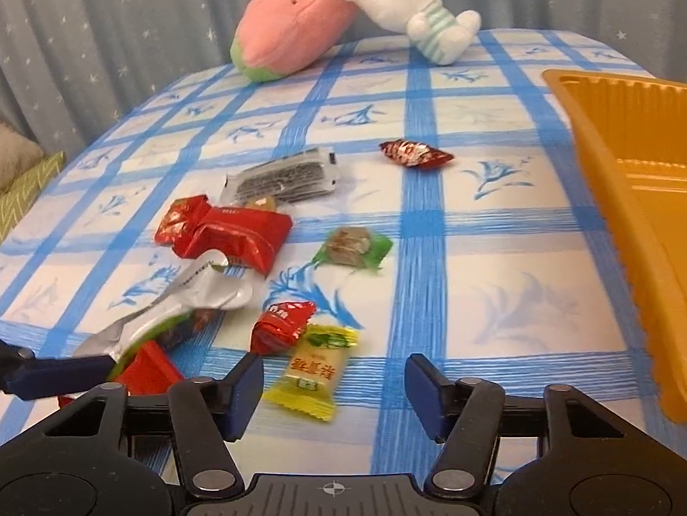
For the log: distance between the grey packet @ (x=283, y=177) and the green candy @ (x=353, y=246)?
Just about 9.2 centimeters.
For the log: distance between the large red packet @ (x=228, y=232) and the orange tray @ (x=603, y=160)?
Just about 20.0 centimeters.
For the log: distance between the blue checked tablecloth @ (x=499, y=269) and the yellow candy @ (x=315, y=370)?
Just about 10.9 centimeters.
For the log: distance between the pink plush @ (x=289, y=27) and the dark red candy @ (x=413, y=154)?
Just about 29.6 centimeters.
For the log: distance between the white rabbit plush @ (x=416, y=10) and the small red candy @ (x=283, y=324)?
Just about 42.1 centimeters.
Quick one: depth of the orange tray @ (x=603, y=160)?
About 15.3 centimeters from the camera.
